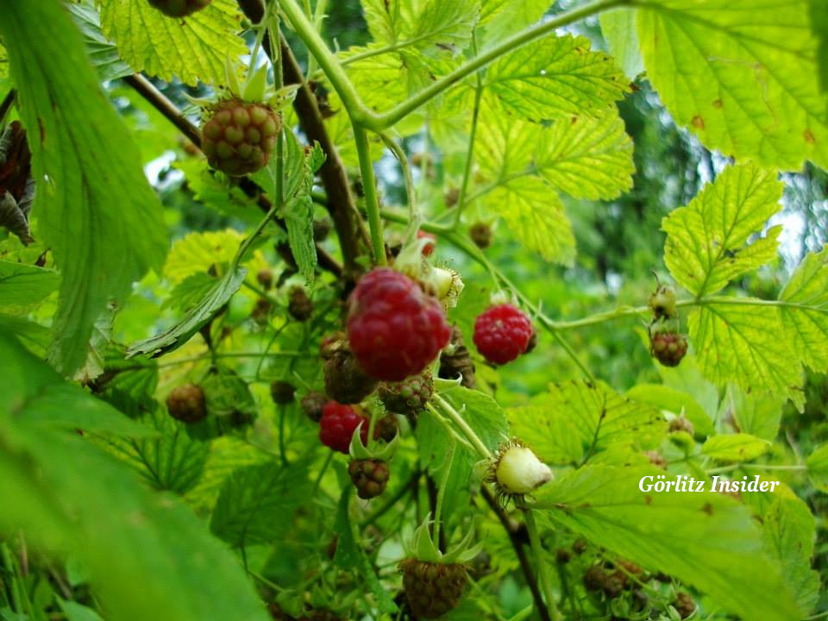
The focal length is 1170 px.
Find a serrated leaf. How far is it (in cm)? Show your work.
Position in the image: (588, 422)
Opposite edges: (514, 423), (664, 420)
Span in the image = √((664 − 514)² + (423 − 420)²) = 150 px
Physical span ≈ 3.8 cm
Distance = focal length × physical span ÷ span in the image = 1170 × 3.8 ÷ 150 = 29.6 cm
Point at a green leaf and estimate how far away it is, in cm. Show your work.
Position in the image: (555, 78)
Opposite edges: (485, 78), (626, 80)
Span in the image = √((626 − 485)² + (80 − 78)²) = 141 px
Physical span ≈ 3.4 cm
Distance = focal length × physical span ÷ span in the image = 1170 × 3.4 ÷ 141 = 28.2 cm
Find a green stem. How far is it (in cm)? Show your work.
Position in the image: (471, 145)
Opposite edges: (455, 229), (473, 31)
Span in the image = √((473 − 455)² + (229 − 31)²) = 199 px
Physical span ≈ 5.1 cm
Distance = focal length × physical span ÷ span in the image = 1170 × 5.1 ÷ 199 = 30.0 cm
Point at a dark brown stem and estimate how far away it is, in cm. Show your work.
Position in the image: (196, 141)
Opposite edges: (130, 75), (337, 277)
Span in the image = √((337 − 130)² + (277 − 75)²) = 289 px
Physical span ≈ 6.9 cm
Distance = focal length × physical span ÷ span in the image = 1170 × 6.9 ÷ 289 = 27.9 cm
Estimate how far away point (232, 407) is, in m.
0.31
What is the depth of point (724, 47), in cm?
20.7
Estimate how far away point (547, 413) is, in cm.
29.8
